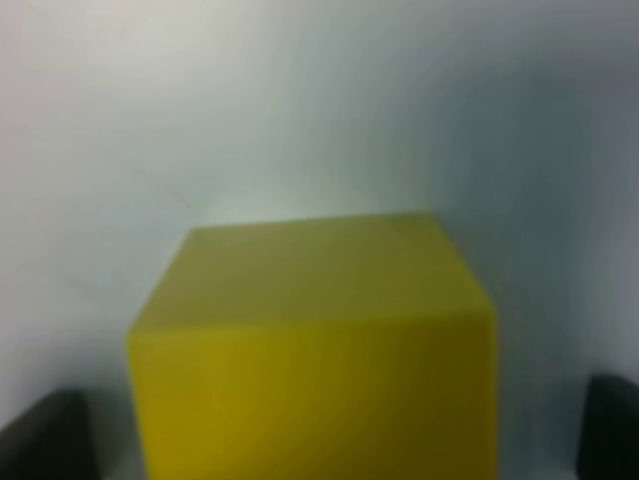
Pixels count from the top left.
(1) Based on this photo, what's the distance between the spot at 573,353 and the yellow block at pixel 313,356?
A) 66 mm
B) 123 mm
C) 35 mm
Solution: A
(2) Compare the depth of the yellow block at pixel 313,356 and the spot at 573,353; which is closer to the camera?
A) the yellow block at pixel 313,356
B) the spot at 573,353
Solution: A
(3) What's the distance to the spot at 90,108 from the camera position?
A) 67 mm
B) 41 mm
C) 110 mm
D) 25 mm
Solution: C
